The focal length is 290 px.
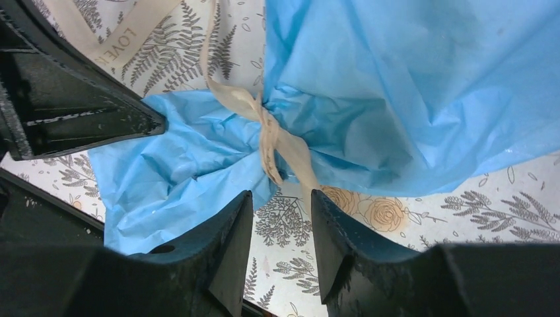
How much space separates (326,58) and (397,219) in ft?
0.451

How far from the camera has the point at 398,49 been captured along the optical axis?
0.490 ft

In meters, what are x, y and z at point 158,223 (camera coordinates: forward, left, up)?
(0.200, 0.087, -0.043)

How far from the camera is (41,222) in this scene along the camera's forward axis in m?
0.288

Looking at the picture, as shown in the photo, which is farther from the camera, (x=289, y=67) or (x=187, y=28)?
(x=187, y=28)

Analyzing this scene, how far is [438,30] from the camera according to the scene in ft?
0.457

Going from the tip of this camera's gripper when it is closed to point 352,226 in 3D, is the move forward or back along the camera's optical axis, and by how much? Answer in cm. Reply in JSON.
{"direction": "back", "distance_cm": 5.5}

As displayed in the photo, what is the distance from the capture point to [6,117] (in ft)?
0.499

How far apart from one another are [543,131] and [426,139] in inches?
3.60

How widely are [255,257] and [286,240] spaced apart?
3.1cm

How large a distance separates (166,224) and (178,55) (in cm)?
15.8

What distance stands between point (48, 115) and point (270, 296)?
0.204m

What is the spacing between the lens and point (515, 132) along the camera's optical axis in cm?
18.5

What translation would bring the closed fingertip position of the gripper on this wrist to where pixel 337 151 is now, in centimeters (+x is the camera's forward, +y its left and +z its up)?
(2.9, -3.5, 2.5)

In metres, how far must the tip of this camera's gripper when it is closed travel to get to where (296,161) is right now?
0.037

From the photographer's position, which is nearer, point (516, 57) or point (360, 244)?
point (360, 244)

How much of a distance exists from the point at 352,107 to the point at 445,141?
57mm

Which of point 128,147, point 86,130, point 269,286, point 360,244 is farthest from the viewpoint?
point 269,286

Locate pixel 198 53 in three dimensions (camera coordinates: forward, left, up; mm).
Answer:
(261, 77, 100)

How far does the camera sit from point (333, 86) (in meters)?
0.160

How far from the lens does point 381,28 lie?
14.9cm

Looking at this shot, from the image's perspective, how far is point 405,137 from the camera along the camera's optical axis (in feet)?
0.513

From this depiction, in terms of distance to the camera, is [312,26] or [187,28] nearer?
[312,26]

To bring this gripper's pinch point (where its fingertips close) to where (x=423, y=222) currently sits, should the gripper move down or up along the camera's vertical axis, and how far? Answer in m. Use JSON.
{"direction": "down", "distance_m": 0.028}

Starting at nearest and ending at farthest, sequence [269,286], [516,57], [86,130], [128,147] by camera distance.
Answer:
[516,57] < [86,130] < [128,147] < [269,286]

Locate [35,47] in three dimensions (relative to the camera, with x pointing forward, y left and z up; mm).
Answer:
(144, 126, 58)

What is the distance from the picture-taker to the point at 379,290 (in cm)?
5.0
